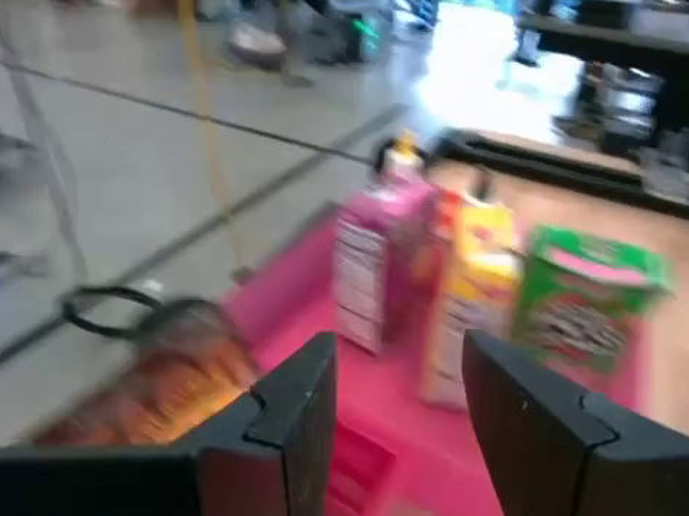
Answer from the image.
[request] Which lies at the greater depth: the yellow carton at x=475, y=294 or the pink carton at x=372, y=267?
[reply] The pink carton
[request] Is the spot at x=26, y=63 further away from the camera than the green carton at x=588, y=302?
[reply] Yes
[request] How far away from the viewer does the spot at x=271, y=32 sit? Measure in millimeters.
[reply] 4376 millimeters
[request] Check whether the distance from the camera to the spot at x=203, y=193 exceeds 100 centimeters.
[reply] Yes
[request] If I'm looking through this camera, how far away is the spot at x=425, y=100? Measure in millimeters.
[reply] 3758 millimeters
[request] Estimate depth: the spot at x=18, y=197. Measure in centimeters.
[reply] 216.6 centimeters
